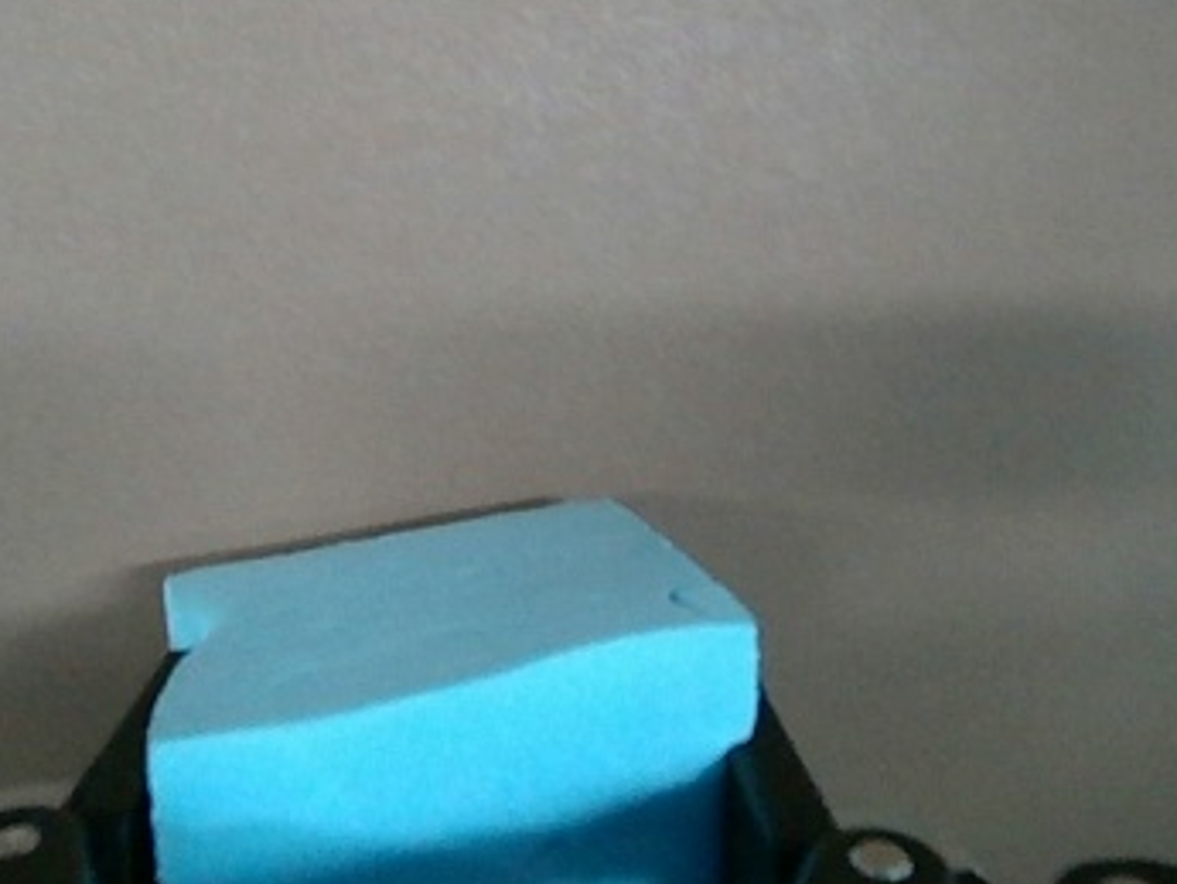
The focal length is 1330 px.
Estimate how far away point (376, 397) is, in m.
0.19
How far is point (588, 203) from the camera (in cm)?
19.5
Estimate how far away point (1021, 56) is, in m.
0.21
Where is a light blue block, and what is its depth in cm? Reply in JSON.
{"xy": [441, 745], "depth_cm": 12.5}
